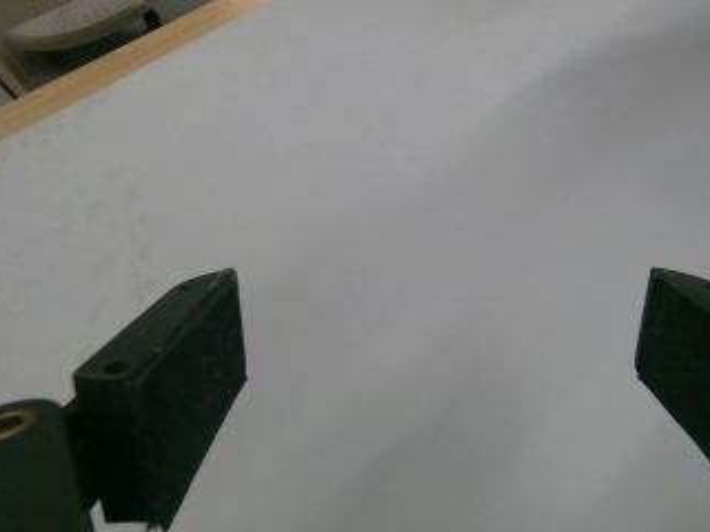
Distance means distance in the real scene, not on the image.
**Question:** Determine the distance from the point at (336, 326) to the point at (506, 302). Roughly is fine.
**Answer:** approx. 7 centimeters

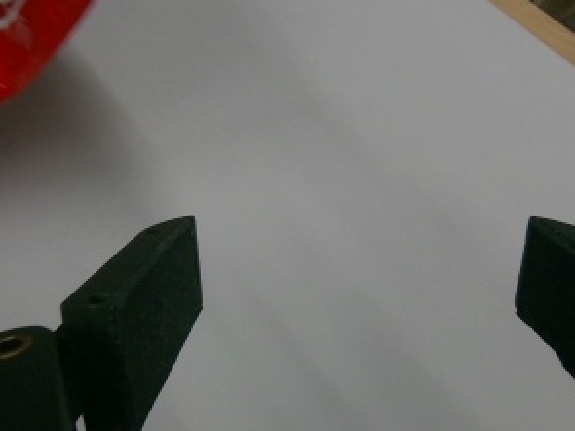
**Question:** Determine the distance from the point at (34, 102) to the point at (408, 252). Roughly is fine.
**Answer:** approx. 22 centimeters

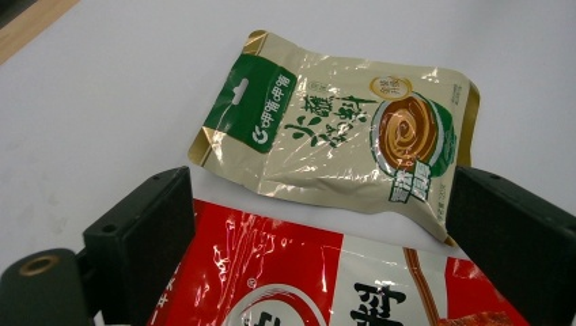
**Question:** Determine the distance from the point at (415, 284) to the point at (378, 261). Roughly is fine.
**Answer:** approx. 2 centimeters

